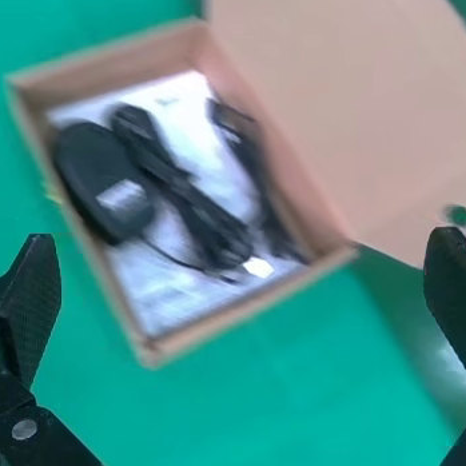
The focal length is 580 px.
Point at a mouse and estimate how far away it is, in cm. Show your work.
Location: (103, 178)
Edge pixels: (63, 128), (142, 235)
Size in pixels = √((142 - 63)² + (235 - 128)²) = 133 px
Physical size ≈ 10.3 cm
Distance = focal length × physical size / size in pixels = 580 × 10.3 / 133 = 44.9 cm
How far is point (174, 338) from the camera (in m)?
0.431
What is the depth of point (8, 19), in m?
0.540
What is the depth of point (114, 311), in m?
0.425
